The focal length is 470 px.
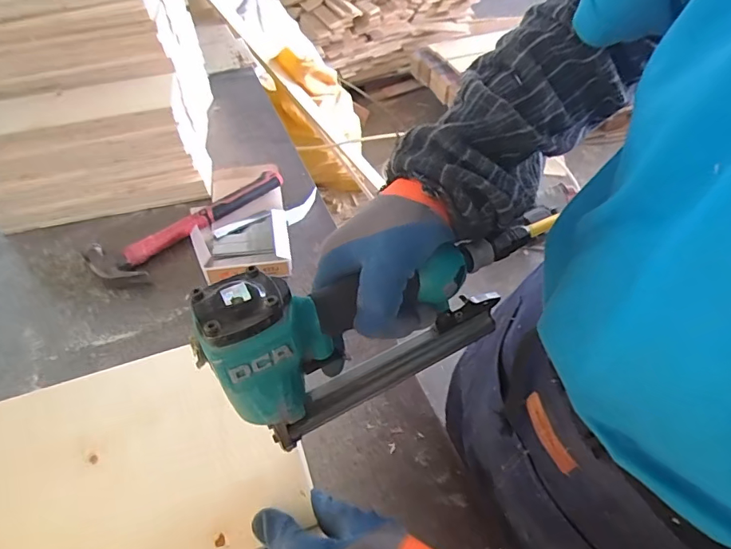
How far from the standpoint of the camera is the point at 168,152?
76.0cm

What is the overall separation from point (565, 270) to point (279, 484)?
0.278m

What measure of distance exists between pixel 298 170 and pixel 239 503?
0.623m

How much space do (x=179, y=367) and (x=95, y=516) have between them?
0.449 ft

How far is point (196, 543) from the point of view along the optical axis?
1.148 feet

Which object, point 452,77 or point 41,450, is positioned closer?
point 41,450

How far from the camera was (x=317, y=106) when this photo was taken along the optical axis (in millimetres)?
1660

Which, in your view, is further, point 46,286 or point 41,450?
point 46,286

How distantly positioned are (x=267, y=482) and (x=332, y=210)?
163.7 centimetres

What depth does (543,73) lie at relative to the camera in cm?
35.2

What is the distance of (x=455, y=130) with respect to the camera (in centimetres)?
32.2

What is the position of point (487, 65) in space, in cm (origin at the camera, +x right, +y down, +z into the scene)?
(9.7, -16.7, 37.1)

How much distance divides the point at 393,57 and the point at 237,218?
2.057 metres

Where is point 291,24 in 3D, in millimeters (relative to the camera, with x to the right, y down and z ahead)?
(-305, -1033, 1925)

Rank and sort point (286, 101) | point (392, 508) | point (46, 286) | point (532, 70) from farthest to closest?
point (286, 101), point (46, 286), point (392, 508), point (532, 70)

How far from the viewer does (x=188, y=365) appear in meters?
0.454

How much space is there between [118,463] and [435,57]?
2.395m

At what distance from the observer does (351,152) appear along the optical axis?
1.839 m

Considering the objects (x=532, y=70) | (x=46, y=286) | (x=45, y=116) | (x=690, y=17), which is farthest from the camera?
(x=45, y=116)

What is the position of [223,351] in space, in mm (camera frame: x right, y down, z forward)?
(-82, 45, 271)

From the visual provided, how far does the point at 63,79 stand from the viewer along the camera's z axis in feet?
2.542

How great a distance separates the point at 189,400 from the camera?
1.413 ft
